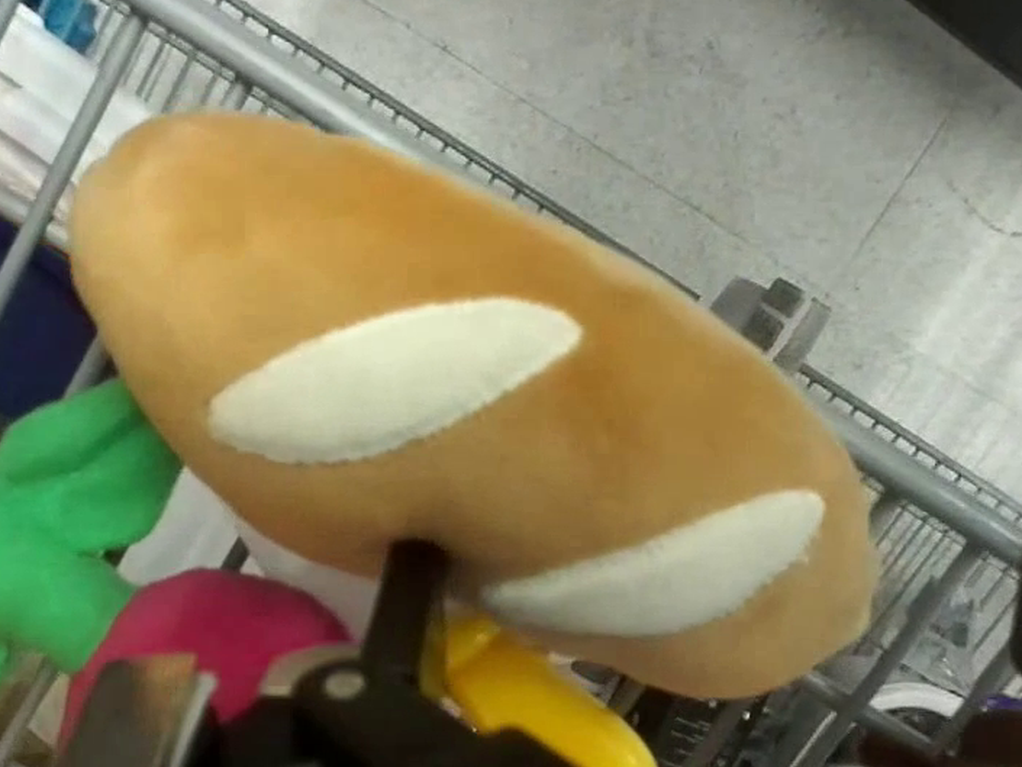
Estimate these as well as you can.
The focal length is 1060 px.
In real life, the tan plush toy @ <421, 373> is about 130 mm long.
The breadth of the tan plush toy @ <421, 373> is about 49 mm.
